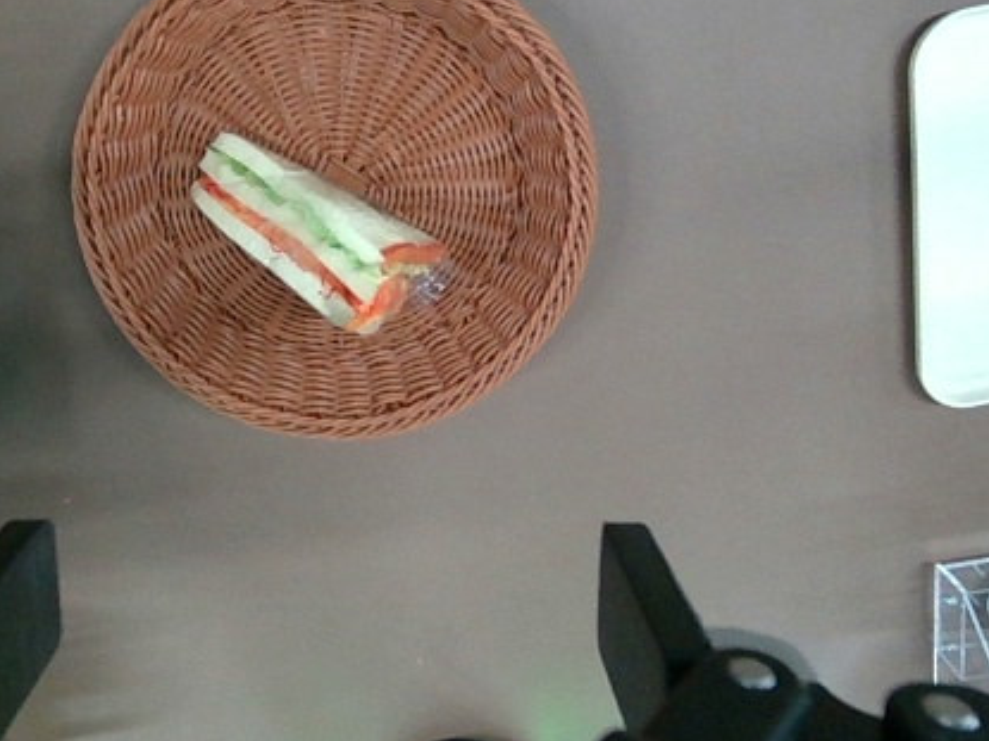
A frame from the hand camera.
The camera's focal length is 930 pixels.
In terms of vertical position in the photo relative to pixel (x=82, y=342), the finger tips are further down.
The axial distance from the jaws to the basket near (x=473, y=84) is 39.6 centimetres.
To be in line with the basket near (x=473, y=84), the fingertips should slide 5.4 centimetres to the right.
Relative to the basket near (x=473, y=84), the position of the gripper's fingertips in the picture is lower.
